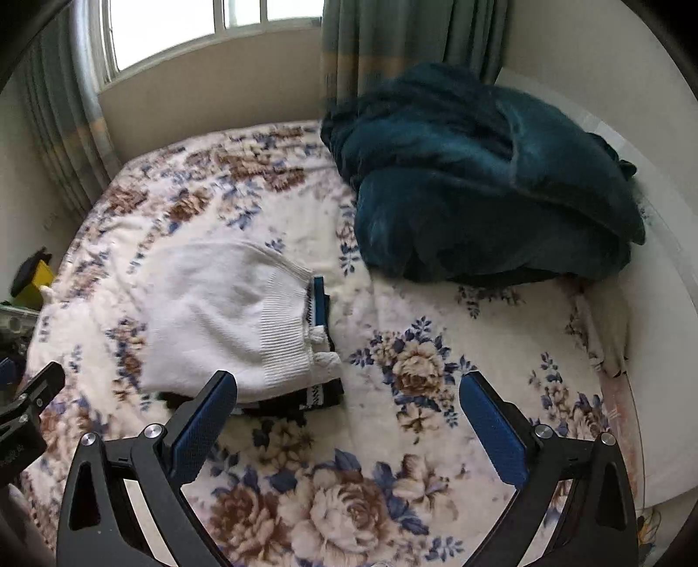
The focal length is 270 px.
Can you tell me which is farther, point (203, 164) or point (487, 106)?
point (203, 164)

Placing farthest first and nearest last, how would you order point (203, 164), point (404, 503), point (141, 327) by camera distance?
point (203, 164)
point (141, 327)
point (404, 503)

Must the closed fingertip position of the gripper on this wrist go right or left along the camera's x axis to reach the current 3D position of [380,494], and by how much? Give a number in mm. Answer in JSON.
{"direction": "right", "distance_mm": 51}

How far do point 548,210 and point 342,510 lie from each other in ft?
2.139

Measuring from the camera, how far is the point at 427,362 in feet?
1.573

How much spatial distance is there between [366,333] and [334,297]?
4.08 inches

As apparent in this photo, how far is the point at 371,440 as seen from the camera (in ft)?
1.311

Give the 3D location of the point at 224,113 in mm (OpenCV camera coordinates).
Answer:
(-657, -942, 1086)

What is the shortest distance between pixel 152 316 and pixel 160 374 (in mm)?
100

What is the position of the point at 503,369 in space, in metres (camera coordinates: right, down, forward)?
(0.317, 0.161, 0.466)

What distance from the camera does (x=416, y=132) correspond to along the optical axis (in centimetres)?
50.8

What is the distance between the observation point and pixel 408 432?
0.407m

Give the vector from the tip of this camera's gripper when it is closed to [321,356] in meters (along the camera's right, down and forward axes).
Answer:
(-0.040, 0.058, 0.250)

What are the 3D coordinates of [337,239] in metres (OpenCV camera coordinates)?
(-0.026, -0.123, 0.646)

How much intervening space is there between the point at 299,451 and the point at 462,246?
0.479 meters

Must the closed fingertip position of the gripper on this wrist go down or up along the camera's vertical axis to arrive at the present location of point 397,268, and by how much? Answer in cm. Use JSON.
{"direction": "up", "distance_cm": 8.3}

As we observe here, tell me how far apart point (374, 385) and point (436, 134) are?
52.7cm

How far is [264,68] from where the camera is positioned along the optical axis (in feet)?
3.076

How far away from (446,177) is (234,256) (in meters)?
0.412

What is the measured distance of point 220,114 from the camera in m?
1.084

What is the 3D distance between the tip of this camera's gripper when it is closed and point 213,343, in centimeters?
30.0

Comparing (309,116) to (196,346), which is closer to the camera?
(196,346)

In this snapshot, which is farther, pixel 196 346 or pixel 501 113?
pixel 501 113

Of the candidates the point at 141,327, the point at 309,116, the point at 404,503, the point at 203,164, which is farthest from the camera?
the point at 309,116

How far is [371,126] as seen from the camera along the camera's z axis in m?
0.604

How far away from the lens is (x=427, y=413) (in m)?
0.424

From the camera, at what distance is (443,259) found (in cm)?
51.7
